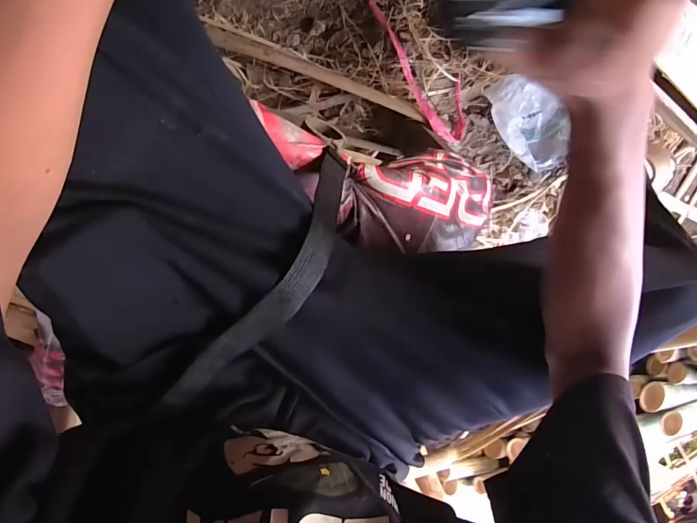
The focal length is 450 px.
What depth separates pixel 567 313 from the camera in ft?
0.954

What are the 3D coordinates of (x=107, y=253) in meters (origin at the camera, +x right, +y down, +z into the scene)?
(-0.135, -0.001, 0.225)

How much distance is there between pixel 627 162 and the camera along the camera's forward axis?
189 mm

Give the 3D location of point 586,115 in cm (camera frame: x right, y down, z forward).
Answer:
(10.6, -6.1, 16.9)

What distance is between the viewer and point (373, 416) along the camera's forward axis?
369mm

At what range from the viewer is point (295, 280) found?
273 mm

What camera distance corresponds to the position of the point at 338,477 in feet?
0.701

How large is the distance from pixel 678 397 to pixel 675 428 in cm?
28.7

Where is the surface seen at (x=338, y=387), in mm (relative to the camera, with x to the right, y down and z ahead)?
(-7, 98, 337)

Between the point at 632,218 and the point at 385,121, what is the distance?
450mm

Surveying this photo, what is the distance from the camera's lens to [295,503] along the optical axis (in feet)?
0.612

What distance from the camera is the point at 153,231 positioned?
0.753 feet

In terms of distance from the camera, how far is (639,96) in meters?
0.155

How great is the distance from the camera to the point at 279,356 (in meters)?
0.296

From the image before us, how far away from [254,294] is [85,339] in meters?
0.122
